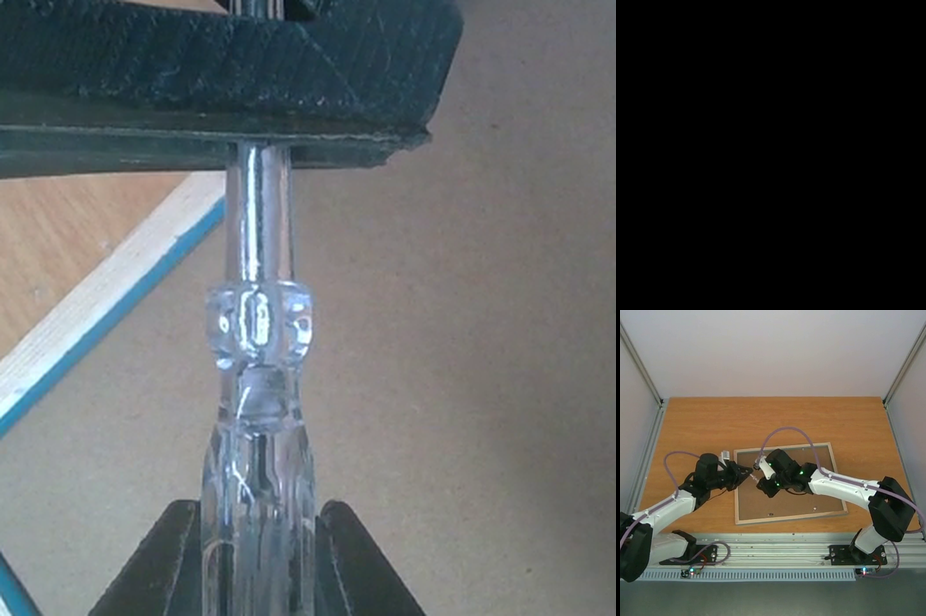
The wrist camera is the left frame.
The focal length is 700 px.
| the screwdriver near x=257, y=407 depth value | 8 centimeters. |
